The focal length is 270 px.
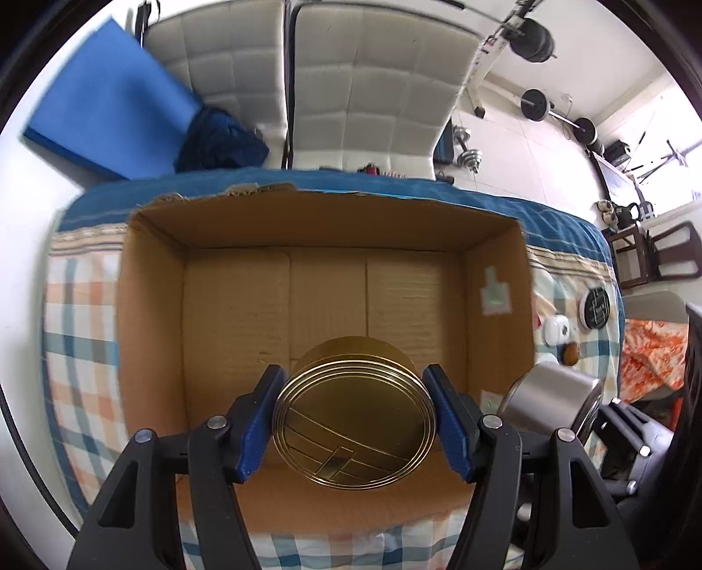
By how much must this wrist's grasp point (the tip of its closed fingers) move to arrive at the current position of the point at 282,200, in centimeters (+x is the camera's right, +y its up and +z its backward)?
(-5.1, 10.5, -5.2)

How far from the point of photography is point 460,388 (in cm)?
29.1

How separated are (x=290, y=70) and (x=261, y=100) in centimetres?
18.5

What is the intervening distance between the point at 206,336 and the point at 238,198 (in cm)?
15.5

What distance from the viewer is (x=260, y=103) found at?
0.553m

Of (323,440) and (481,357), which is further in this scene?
(481,357)

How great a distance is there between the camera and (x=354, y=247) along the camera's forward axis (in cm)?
28.7

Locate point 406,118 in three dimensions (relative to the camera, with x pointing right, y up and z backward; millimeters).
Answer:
(136, 448, -558)

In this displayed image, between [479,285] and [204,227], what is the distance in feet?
0.938

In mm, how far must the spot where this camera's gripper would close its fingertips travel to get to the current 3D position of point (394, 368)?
44

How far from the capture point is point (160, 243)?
199 millimetres

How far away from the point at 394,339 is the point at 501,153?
163.3 centimetres

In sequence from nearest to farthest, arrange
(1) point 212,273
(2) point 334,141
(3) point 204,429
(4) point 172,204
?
1. (3) point 204,429
2. (4) point 172,204
3. (1) point 212,273
4. (2) point 334,141

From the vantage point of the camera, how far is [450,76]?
415 mm

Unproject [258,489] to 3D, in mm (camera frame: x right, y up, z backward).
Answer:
(-89, -182, -196)

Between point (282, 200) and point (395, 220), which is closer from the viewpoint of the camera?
point (282, 200)

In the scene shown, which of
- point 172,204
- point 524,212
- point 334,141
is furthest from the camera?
point 334,141

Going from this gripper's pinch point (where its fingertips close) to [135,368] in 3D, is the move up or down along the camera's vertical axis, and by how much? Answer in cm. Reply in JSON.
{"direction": "down", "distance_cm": 2.2}

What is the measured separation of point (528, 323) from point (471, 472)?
7.51 inches

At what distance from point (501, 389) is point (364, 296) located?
17.5 cm

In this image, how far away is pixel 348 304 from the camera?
283 millimetres

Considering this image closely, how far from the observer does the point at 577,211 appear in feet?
4.539

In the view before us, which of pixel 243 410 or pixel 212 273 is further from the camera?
pixel 212 273

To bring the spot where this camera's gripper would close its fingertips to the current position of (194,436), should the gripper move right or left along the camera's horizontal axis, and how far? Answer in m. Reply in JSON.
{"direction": "left", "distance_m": 0.046}

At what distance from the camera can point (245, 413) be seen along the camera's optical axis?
7.9 cm

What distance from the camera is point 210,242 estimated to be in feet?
0.806

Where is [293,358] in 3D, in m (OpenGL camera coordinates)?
(-0.061, -0.062, -0.267)
